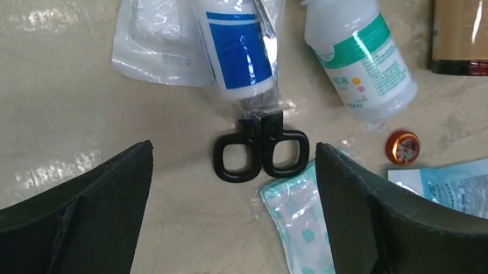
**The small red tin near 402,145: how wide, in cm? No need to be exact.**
approx. 3cm

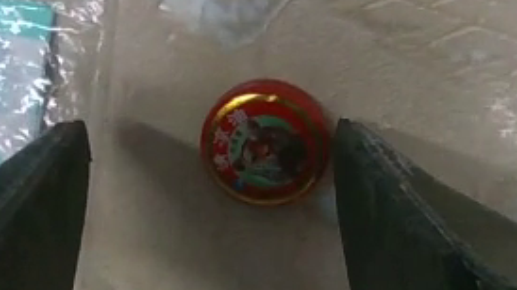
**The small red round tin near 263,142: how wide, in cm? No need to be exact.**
approx. 3cm

